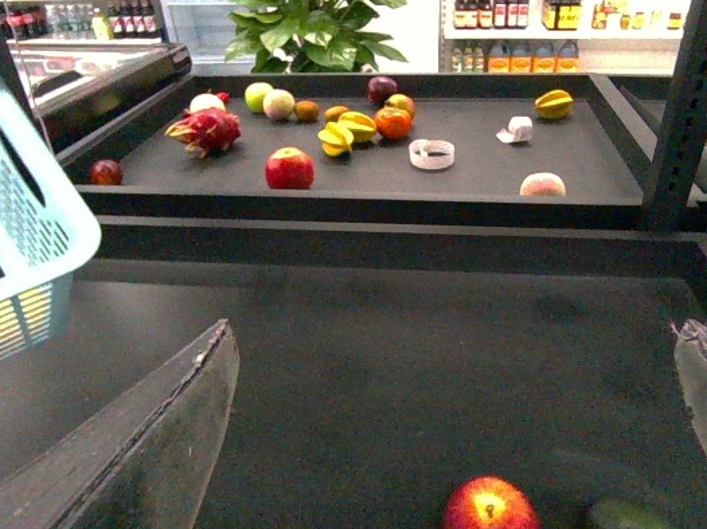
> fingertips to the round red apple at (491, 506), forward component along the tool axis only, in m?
0.181 m.
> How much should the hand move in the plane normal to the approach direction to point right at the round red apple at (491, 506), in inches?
2.6 in right / 14.1 in down.
